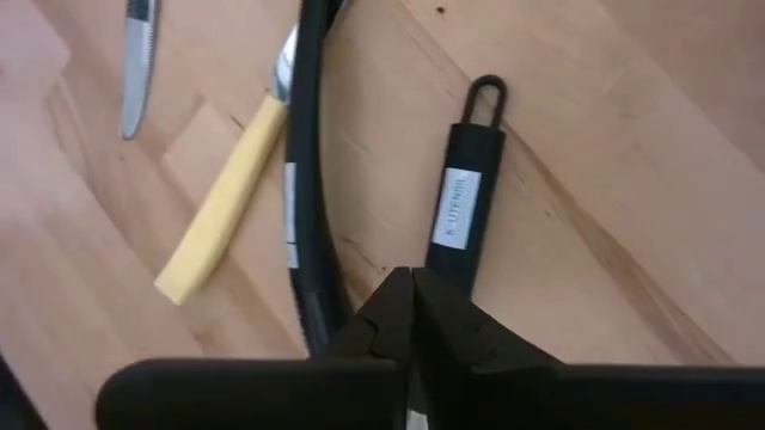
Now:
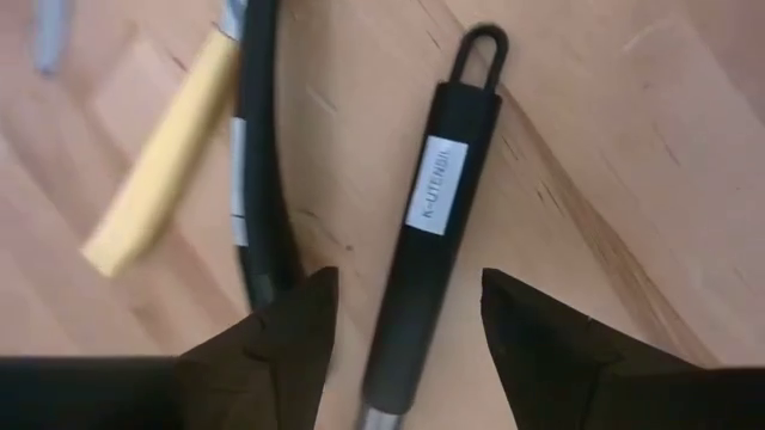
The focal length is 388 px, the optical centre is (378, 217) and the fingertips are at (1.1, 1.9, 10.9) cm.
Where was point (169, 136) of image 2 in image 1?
[230, 182]
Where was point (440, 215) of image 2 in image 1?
[461, 232]
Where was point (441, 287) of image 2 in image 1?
[467, 295]
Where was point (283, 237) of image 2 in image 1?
[330, 259]
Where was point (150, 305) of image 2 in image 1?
[210, 330]
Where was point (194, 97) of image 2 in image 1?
[250, 149]
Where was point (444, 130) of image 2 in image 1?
[459, 163]
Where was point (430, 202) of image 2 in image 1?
[452, 222]
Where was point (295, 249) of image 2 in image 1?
[339, 272]
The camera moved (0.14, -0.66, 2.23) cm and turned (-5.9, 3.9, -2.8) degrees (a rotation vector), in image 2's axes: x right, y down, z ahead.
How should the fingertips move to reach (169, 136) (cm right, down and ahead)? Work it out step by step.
In image 1: (230, 182)
Lens distortion: small
With the camera's turn undone = (230, 182) rotated by (5.9, -3.9, 2.8) degrees = (199, 131)
Parallax in x = 199 - 169 = 30 px
Pixels from centre = 199 - 378 = -179 px
Depth = (focal length · move right - pixels from centre · move ahead) / parallax = (388 · 0.14 - (-179) · 2.23) / 30 = (54.32 - (-399.17)) / 30 = 453.49 / 30 = 15.1 cm
Right of the camera = (x - centre x) · depth / focal length = (169 - 378) · 15.1 / 388 = -8.1 cm
Down from the camera = (y - centre y) · depth / focal length = (136 - 217) · 15.1 / 388 = -3.2 cm
From the fingertips = (right, down, depth) - fingertips = (-8.1, -3.2, 15.1) - (1.1, 1.9, 10.9) = (-9.2, -5.1, 4.2) cm
Between the fingers? no
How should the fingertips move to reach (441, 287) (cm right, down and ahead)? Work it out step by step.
In image 1: (467, 295)
Lens distortion: small
With the camera's turn undone = (467, 295) rotated by (5.9, -3.9, 2.8) degrees = (436, 257)
Parallax in y = 257 - 287 = -30 px
Pixels from centre = 257 - 217 = 40 px
Depth = (focal length · move down - pixels from centre · move ahead) / parallax = (388 · (-0.66) - 40 · 2.23) / (-30) = (-256.08 - 89.2) / (-30) = -345.28 / (-30) = 11.5 cm
Right of the camera = (x - centre x) · depth / focal length = (441 - 378) · 11.5 / 388 = 1.9 cm
Down from the camera = (y - centre y) · depth / focal length = (287 - 217) · 11.5 / 388 = 2.1 cm
From the fingertips = (right, down, depth) - fingertips = (1.9, 2.1, 11.5) - (1.1, 1.9, 10.9) = (0.8, 0.2, 0.6) cm
Between the fingers? yes
